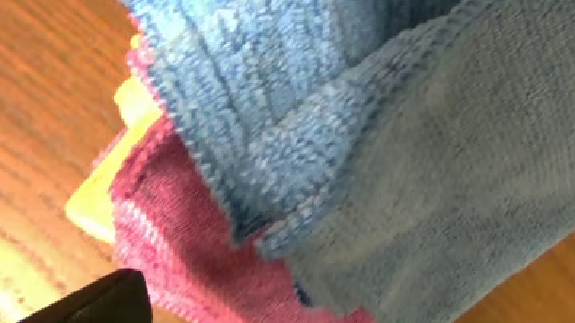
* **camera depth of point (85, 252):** 0.207 m
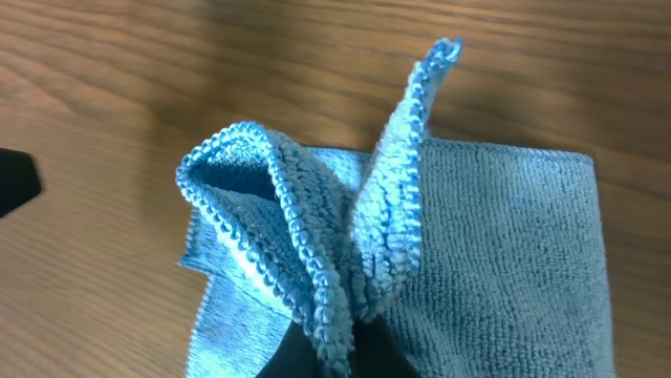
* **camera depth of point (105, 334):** 0.182 m
